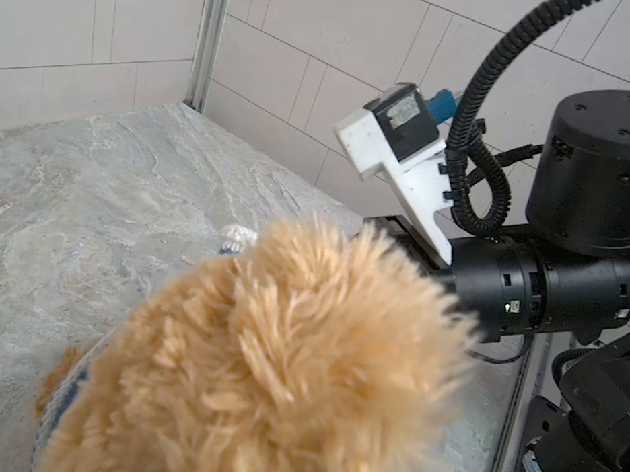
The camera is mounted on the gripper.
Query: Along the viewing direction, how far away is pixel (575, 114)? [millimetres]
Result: 237
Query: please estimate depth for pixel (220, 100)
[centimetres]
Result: 92.6
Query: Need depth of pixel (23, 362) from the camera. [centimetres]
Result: 34.5
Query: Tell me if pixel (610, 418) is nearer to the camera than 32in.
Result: Yes
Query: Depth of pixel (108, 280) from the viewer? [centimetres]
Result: 44.9
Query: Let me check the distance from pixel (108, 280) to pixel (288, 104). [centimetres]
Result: 51.7
